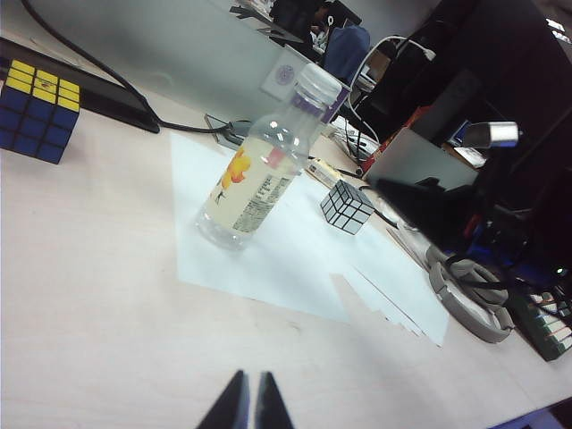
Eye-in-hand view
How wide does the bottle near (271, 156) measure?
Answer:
Best guess: 63 millimetres.
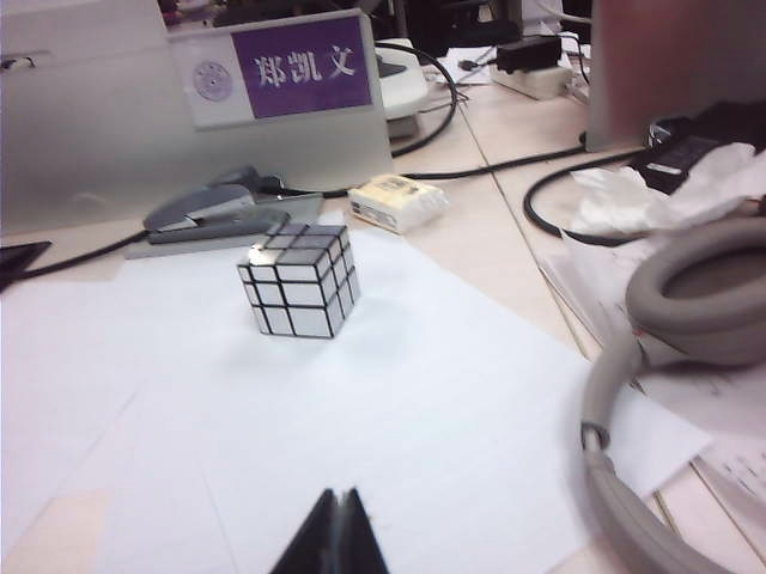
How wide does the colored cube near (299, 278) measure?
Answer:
Best guess: 81 millimetres.
